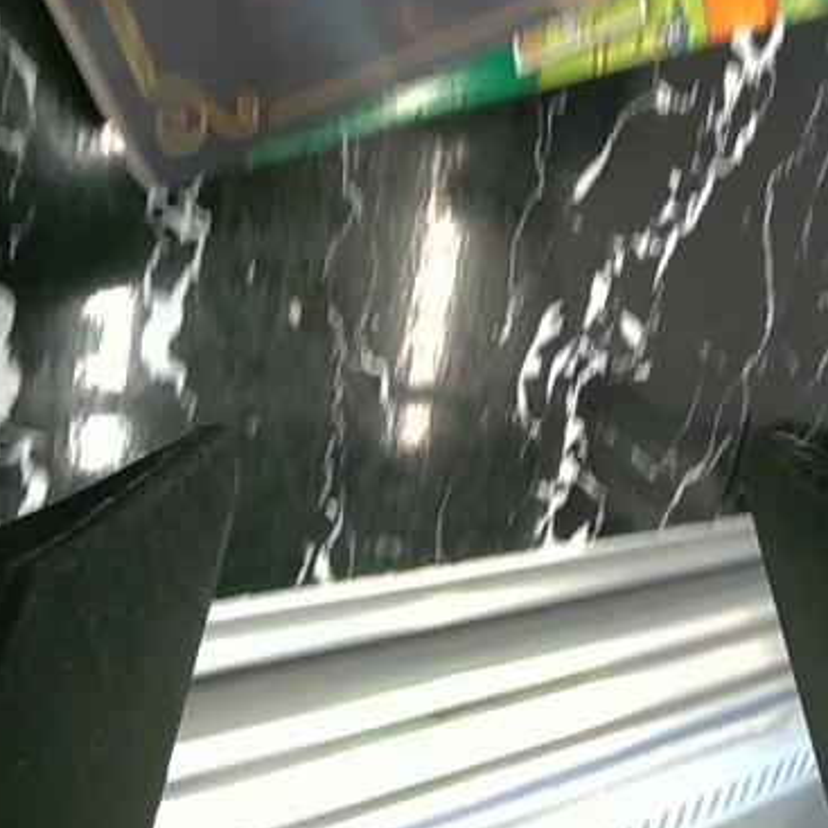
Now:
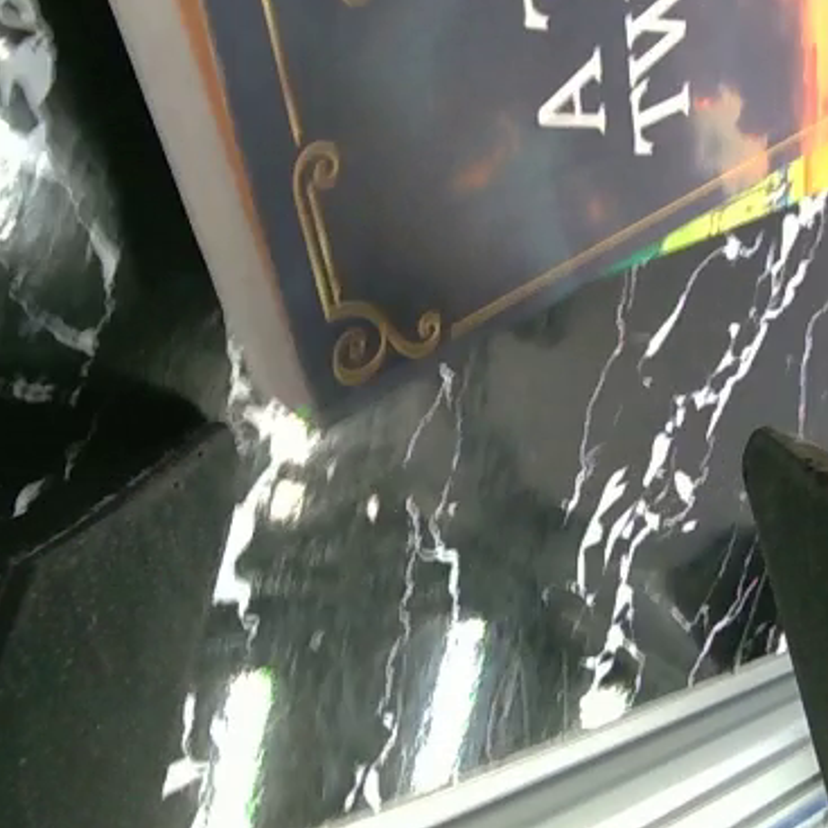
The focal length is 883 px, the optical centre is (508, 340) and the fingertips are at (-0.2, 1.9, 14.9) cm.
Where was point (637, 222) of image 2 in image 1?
[456, 26]
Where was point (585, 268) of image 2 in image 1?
[406, 72]
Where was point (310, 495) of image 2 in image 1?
[233, 294]
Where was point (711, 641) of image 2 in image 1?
[682, 493]
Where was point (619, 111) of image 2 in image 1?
out of view
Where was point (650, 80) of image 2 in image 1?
out of view
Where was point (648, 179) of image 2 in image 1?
out of view
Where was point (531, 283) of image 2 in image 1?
[349, 74]
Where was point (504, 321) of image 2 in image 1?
[347, 119]
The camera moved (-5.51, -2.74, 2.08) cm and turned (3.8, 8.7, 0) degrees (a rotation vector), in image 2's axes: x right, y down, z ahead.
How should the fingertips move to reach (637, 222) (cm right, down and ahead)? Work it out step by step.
Match in image 1: (456, 26)
Lens distortion: small
Without the rotation = (456, 26) rotated by (-3.8, -8.7, 0) degrees = (322, 85)
Parallax in x = 322 − 637 = -315 px
Pixels from centre = 322 − 508 = -186 px
Depth = (focal length × move right − pixels from centre × move ahead) ÷ parallax = (883 × (-5.51) − (-186) × 2.08) ÷ (-315) = (-4865.33 − (-386.88)) ÷ (-315) = -4478.45 ÷ (-315) = 14.2 cm
Right of the camera = (x − centre x) × depth ÷ focal length = (637 − 508) × 14.2 ÷ 883 = 2.1 cm
Down from the camera = (y − centre y) × depth ÷ focal length = (222 − 340) × 14.2 ÷ 883 = -1.9 cm
Offset = (right, down, depth) − fingertips = (2.1, -1.9, 14.2) − (-0.2, 1.9, 14.9) = (2.3, -3.8, -0.7) cm
Between the fingers? no
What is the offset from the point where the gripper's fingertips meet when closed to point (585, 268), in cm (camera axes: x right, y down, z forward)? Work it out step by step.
Match in image 1: (406, 72)
Lens distortion: small
Without the rotation = (406, 72) rotated by (-3.8, -8.7, 0) degrees = (270, 128)
Parallax in x = 270 − 585 = -315 px
Pixels from centre = 270 − 508 = -238 px
Depth = (focal length × move right − pixels from centre × move ahead) ÷ parallax = (883 × (-5.51) − (-238) × 2.08) ÷ (-315) = (-4865.33 − (-495.04)) ÷ (-315) = -4370.29 ÷ (-315) = 13.9 cm
Right of the camera = (x − centre x) × depth ÷ focal length = (585 − 508) × 13.9 ÷ 883 = 1.2 cm
Down from the camera = (y − centre y) × depth ÷ focal length = (268 − 340) × 13.9 ÷ 883 = -1.1 cm
Offset = (right, down, depth) − fingertips = (1.2, -1.1, 13.9) − (-0.2, 1.9, 14.9) = (1.4, -3.0, -1.0) cm
Between the fingers? no
